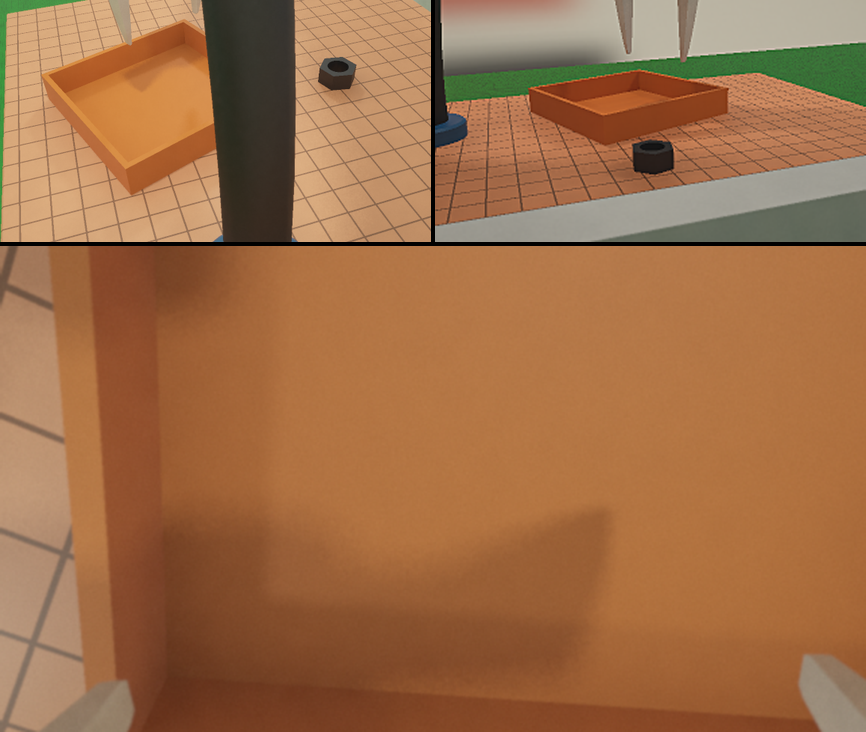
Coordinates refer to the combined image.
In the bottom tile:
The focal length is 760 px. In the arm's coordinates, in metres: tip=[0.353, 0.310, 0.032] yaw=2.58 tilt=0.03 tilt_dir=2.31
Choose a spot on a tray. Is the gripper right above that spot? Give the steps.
Tray: at (508, 456)
Spot straight below the gripper: (452, 480)
Gap right in the picture ≈ 0.013 m
Gap up in the picture ≈ 0.006 m
Picture right, in the arm's axes = (cos(yaw), sin(yaw)) = (cos(2.58), sin(2.58)) = (-0.846, 0.533)
Picture up, in the arm's axes = (-sin(yaw), cos(yaw)) = (-0.533, -0.846)
Move = gap right × picture right + gap up × picture up = 0.013 × (-0.846, 0.533) + 0.006 × (-0.533, -0.846) = (-0.014, 0.002) m
Goal = tip + move = (0.353, 0.310) + (-0.014, 0.002) = (0.339, 0.312) m
Distance to move = √((-0.014)² + 0.002²) = 0.014 m
Lined up (within 0.02 m)? 0.014 < 0.02, so yes
